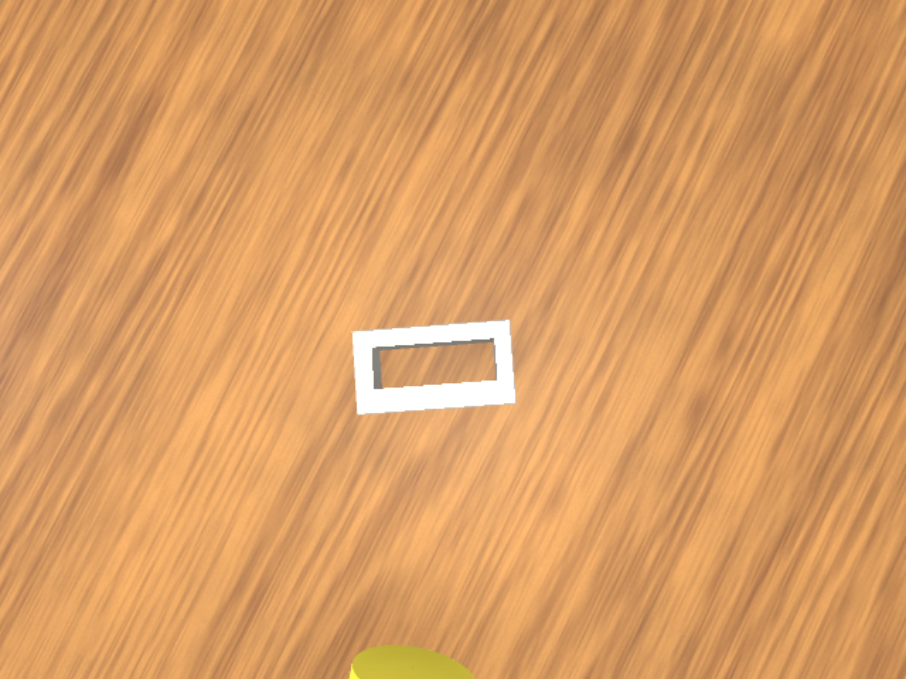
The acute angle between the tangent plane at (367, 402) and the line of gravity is 90 degrees.
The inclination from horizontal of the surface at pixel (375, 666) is 90 degrees.
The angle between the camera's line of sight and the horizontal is 86 degrees.
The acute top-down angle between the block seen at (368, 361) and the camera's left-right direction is 4 degrees.
